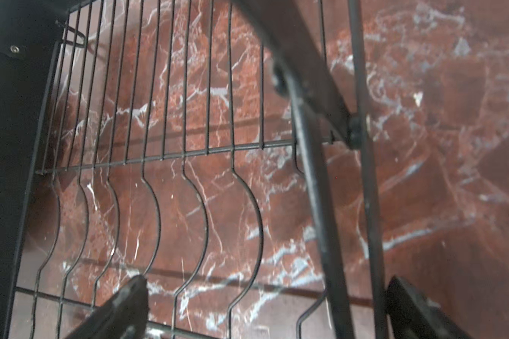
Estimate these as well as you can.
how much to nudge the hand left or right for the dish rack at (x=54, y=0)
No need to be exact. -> Close to 209 millimetres to the left.
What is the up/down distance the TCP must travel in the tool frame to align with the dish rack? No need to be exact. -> About 90 millimetres up.
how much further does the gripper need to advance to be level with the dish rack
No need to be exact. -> 216 millimetres.
